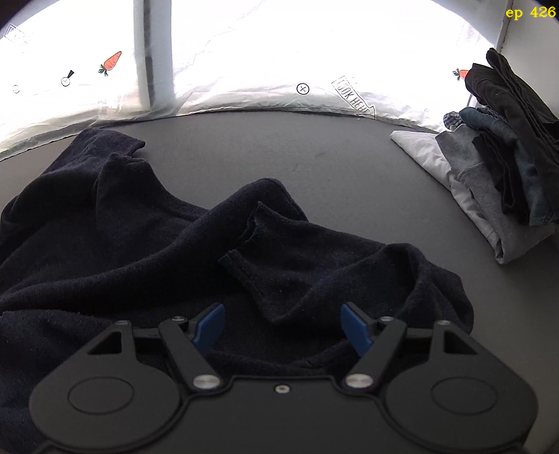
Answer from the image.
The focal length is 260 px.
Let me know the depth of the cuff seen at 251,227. 20.6 cm
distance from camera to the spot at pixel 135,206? 23.7 cm
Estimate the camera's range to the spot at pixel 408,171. 42.2 cm
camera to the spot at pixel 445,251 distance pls 30.3 cm
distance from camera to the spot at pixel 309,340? 18.0 cm
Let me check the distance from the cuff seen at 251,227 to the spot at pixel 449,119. 49.8 cm
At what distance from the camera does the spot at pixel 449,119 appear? 42.4 cm
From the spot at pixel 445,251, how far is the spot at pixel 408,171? 18.4 cm
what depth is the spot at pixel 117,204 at 22.8 cm
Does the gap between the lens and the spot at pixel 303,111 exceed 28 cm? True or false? true
